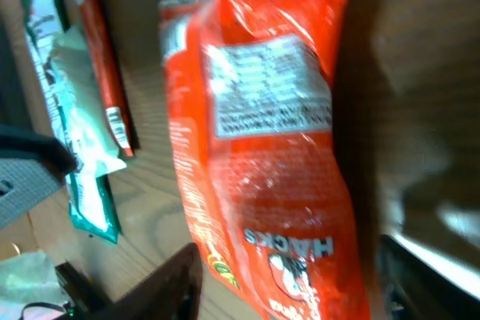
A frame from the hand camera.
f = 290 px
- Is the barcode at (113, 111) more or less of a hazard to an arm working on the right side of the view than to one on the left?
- less
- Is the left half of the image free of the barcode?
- no
